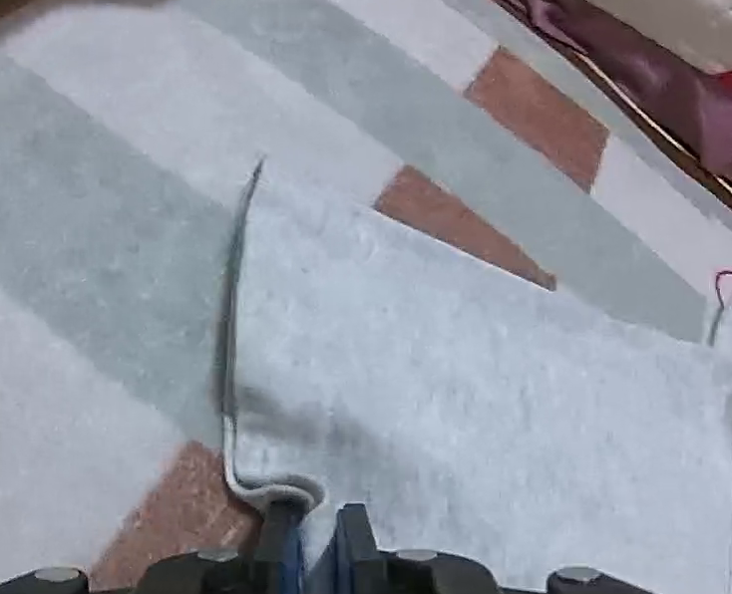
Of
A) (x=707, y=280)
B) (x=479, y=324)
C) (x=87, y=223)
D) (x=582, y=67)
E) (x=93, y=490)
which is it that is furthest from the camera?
(x=582, y=67)

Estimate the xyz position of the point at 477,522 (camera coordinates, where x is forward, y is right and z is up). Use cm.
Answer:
(17.8, 2.8, -5.5)

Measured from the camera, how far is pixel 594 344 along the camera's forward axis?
0.24 meters

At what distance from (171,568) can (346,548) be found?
0.114 ft

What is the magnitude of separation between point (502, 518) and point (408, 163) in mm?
125

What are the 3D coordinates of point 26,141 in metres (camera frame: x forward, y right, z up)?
(0.184, -0.090, 0.043)

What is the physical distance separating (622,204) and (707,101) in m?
0.12

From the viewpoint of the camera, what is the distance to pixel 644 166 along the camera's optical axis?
1.148ft

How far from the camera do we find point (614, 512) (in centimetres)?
20.2

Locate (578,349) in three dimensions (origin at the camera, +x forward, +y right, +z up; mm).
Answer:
(233, 69, -16)

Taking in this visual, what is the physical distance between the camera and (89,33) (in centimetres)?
21.7

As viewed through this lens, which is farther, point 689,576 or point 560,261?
point 560,261

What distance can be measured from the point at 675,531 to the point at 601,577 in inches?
5.27

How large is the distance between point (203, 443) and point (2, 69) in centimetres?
12.6

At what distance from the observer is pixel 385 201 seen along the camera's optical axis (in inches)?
9.31

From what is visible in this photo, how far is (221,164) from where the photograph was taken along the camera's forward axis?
0.694 feet

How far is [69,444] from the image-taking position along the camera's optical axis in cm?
14.6

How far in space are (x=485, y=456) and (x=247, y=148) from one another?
0.11 m

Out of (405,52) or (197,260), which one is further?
(405,52)

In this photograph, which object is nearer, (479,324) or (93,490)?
(93,490)

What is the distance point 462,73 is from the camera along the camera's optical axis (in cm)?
31.0

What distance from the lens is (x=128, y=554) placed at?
140mm

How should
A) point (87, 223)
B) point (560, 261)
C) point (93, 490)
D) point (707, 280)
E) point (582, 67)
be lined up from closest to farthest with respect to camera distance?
point (93, 490) → point (87, 223) → point (560, 261) → point (707, 280) → point (582, 67)
